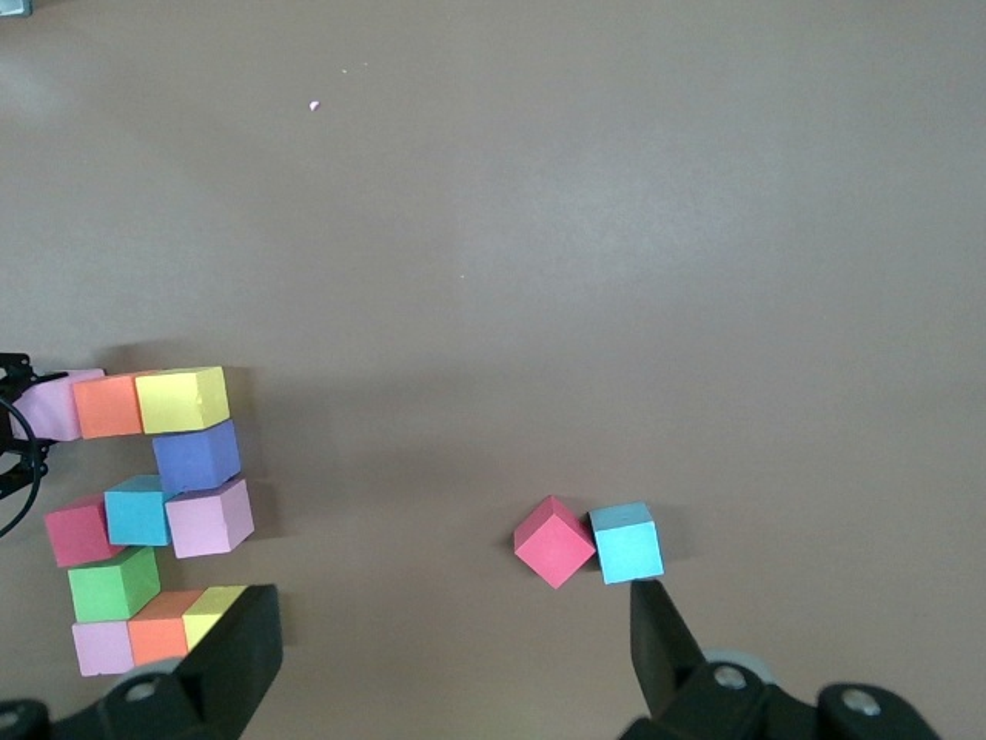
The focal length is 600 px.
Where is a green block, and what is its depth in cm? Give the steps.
Position in the image: (111, 589)
Edge pixels: (110, 560), (121, 618)
Size in pixels = √((121 - 110)² + (618 - 560)²) = 59 px
Actual size ≈ 6.3 cm
Depth = focal length × actual size / size in pixels = 600 × 6.3 / 59 = 64.1 cm
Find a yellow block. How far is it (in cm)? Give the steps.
Position in the image: (179, 400)
Edge pixels: (179, 370), (186, 430)
Size in pixels = √((186 - 179)² + (430 - 370)²) = 60 px
Actual size ≈ 6.0 cm
Depth = focal length × actual size / size in pixels = 600 × 6.0 / 60 = 60.0 cm
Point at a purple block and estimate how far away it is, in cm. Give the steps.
Position in the image: (210, 523)
Edge pixels: (205, 491), (217, 553)
Size in pixels = √((217 - 205)² + (553 - 491)²) = 63 px
Actual size ≈ 6.7 cm
Depth = focal length × actual size / size in pixels = 600 × 6.7 / 63 = 63.8 cm
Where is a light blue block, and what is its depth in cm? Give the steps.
Position in the image: (624, 528)
Edge pixels: (598, 548), (656, 536)
Size in pixels = √((656 - 598)² + (548 - 536)²) = 59 px
Actual size ≈ 6.1 cm
Depth = focal length × actual size / size in pixels = 600 × 6.1 / 59 = 62.0 cm
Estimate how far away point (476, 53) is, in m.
0.60
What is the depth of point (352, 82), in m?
0.60
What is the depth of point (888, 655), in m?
0.67
